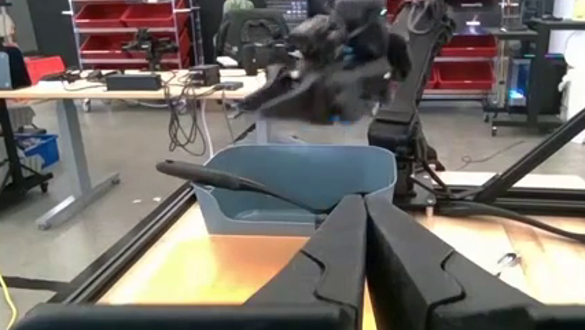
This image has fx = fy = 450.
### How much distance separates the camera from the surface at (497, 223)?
It's 0.67 m away.

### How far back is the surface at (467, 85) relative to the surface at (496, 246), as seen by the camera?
The surface at (467, 85) is farther by 3.07 m.

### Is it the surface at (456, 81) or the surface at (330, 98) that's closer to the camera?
I'd say the surface at (330, 98).

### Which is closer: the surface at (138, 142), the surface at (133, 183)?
It's the surface at (133, 183).

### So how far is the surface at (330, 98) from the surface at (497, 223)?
The distance is about 0.36 m.

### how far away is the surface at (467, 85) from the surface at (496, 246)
That's roughly 3.40 m.

